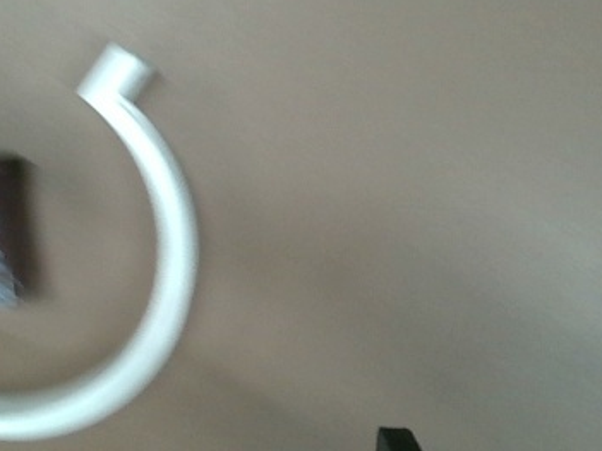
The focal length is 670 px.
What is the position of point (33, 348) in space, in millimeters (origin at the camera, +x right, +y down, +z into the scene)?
(-122, 56, 291)

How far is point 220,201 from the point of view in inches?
11.25

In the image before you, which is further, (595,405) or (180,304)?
(595,405)

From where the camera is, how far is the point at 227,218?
0.287 meters

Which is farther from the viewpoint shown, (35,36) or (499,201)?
(499,201)

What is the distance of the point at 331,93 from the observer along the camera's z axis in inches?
11.10

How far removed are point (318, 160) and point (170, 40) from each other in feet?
0.263

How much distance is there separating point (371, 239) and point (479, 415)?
0.096 metres

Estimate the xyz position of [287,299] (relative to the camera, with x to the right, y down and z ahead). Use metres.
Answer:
(-0.007, 0.032, 0.296)

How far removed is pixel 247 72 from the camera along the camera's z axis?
277 millimetres

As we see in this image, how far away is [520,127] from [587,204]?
0.147 ft

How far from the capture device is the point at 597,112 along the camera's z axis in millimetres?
292

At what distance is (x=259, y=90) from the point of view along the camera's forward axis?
279 mm

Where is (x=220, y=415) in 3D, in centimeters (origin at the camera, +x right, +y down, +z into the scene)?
(-3.7, 8.7, 30.3)

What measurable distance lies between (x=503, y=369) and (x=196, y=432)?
0.463 ft

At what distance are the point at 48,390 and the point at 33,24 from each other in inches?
6.39

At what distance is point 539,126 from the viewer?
0.291 metres

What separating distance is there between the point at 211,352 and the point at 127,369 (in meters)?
0.038

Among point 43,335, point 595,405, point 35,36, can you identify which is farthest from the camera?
point 595,405

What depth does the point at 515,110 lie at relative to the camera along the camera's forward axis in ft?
0.950

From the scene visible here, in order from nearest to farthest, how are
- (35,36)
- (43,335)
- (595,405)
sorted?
(35,36) < (43,335) < (595,405)

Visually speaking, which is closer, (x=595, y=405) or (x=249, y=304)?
(x=249, y=304)

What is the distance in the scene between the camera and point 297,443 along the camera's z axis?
30.8cm
